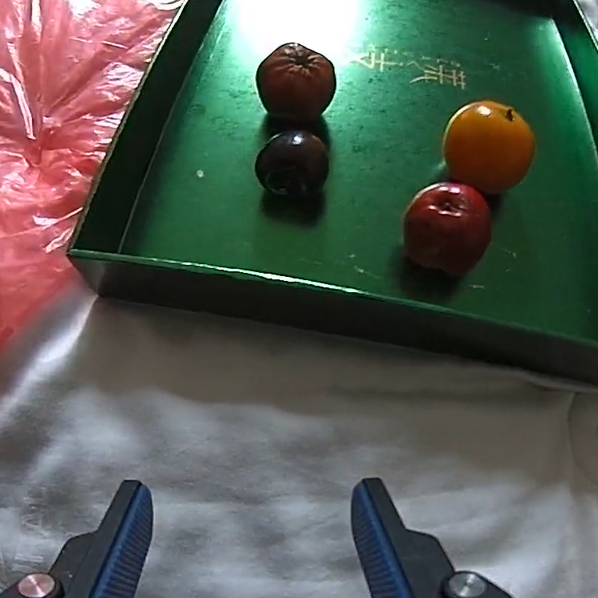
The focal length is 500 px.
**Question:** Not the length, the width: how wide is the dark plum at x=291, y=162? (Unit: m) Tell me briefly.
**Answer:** It's about 0.027 metres across.

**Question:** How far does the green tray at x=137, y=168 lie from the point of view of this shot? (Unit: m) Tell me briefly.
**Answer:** 0.188 metres.

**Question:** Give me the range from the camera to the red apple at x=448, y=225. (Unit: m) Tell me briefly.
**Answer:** Close to 0.151 metres.

